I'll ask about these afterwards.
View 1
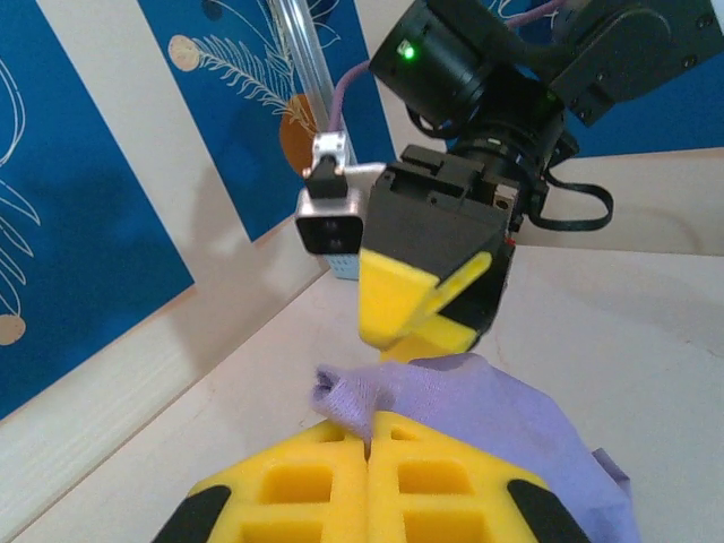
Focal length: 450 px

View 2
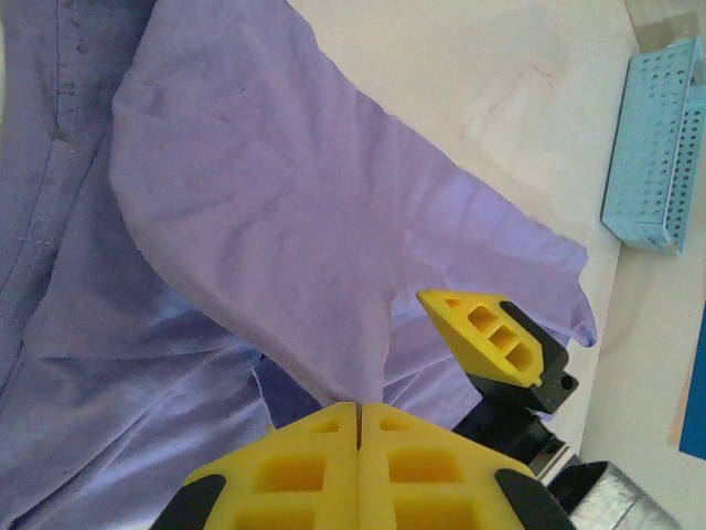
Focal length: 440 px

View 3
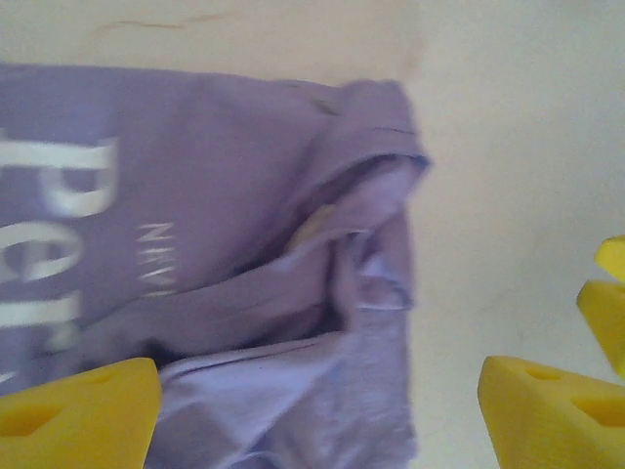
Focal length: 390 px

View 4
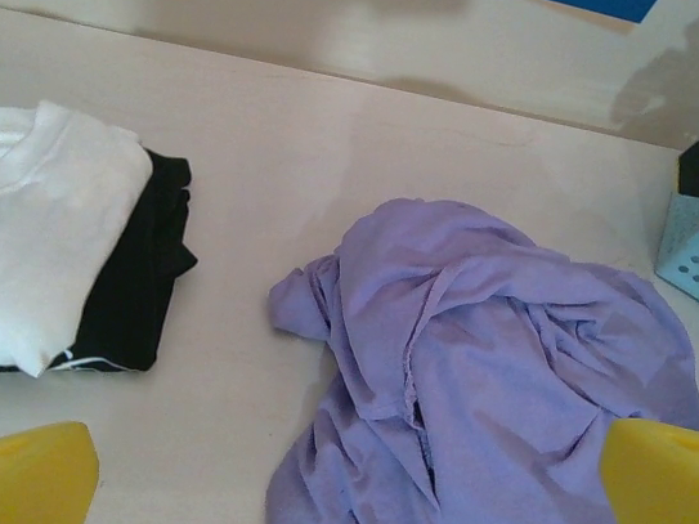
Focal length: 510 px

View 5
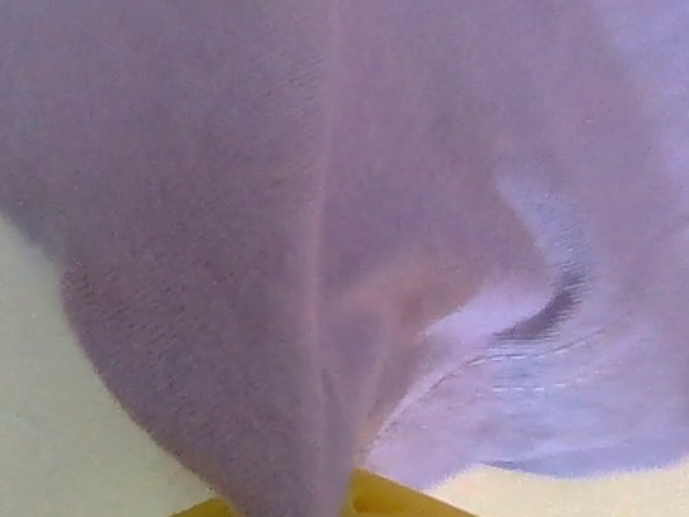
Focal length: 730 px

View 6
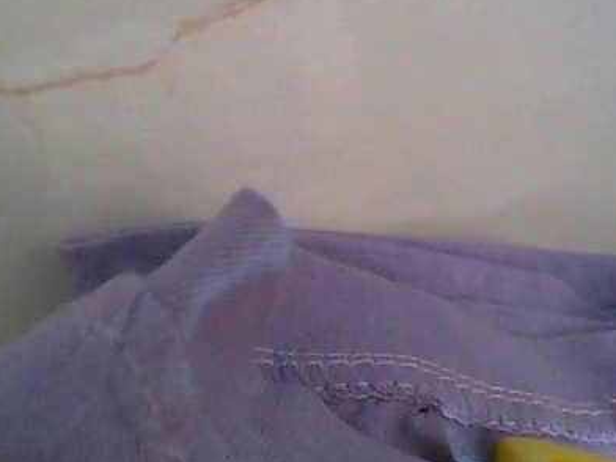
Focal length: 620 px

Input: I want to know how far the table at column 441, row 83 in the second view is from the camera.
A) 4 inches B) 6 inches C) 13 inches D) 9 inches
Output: C) 13 inches
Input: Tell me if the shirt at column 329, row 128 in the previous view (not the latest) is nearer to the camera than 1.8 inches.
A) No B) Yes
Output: A) No
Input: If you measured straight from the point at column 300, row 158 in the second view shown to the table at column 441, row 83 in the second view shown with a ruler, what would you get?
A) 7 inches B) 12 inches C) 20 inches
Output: A) 7 inches
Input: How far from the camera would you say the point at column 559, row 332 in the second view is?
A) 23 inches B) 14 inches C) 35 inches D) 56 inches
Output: A) 23 inches
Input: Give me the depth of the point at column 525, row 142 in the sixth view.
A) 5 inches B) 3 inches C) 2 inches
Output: A) 5 inches
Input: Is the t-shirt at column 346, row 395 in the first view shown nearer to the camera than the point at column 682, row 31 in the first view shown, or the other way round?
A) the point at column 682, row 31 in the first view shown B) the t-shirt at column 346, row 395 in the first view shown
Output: B) the t-shirt at column 346, row 395 in the first view shown
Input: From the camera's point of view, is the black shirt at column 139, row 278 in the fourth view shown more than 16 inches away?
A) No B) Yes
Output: A) No
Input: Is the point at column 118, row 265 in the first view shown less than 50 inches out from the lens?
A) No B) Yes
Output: B) Yes
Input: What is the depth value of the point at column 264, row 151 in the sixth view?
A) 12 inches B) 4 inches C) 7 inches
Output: B) 4 inches
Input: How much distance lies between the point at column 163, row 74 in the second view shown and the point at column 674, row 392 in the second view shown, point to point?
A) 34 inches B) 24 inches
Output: A) 34 inches
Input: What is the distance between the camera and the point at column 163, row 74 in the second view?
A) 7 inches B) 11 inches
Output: A) 7 inches
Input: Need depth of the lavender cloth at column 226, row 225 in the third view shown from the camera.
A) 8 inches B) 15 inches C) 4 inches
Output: A) 8 inches
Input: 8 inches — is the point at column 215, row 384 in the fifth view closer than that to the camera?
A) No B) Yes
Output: B) Yes
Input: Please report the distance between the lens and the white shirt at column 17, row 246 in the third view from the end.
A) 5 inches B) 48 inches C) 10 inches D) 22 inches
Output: C) 10 inches
